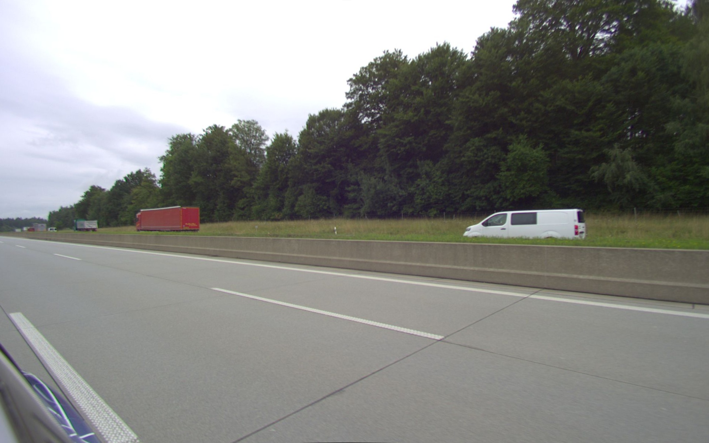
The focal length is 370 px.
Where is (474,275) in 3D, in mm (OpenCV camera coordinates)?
(3248, 1394, 9527)

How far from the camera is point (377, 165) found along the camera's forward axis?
5447 cm

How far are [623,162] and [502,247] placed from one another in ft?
96.9

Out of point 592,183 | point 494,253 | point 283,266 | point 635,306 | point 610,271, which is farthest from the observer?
point 592,183

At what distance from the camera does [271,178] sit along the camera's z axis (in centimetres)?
7230

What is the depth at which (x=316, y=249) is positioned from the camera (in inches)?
539

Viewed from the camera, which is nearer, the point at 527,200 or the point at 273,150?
the point at 527,200

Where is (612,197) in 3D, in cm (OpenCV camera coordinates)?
(2358, -197, 3296)

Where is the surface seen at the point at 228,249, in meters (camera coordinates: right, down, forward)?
(-5.89, 1.40, 17.96)

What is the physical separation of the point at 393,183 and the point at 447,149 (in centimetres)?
947

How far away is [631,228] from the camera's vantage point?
13755mm

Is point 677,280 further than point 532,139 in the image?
No

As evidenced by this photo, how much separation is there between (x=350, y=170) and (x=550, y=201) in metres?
30.4

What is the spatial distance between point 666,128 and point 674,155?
264 cm

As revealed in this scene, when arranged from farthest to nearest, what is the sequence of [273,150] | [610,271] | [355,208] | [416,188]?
[273,150] > [355,208] > [416,188] > [610,271]

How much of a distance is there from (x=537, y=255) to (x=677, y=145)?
32886mm

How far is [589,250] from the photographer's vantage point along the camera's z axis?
793 cm

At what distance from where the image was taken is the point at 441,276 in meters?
10.1

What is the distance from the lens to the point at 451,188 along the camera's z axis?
46.3 meters

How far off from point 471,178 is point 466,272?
3522 centimetres

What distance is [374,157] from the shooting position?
192ft

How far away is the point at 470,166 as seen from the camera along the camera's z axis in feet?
133
